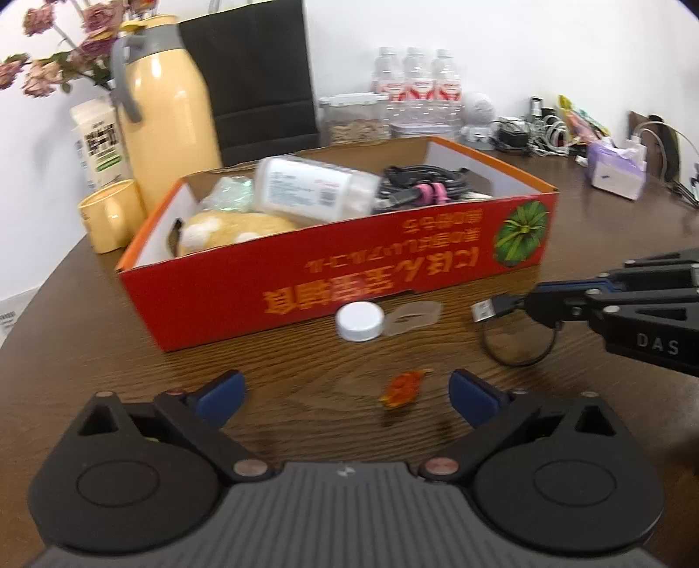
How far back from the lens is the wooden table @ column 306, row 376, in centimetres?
18.6 centimetres.

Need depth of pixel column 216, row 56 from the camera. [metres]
0.411 metres.

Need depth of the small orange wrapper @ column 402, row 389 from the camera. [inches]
6.2 inches.

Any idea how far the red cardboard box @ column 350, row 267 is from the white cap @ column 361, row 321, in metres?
0.035 metres.

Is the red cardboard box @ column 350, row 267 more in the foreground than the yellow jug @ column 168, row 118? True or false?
True.

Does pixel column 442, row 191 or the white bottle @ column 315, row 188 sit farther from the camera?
Pixel column 442, row 191.

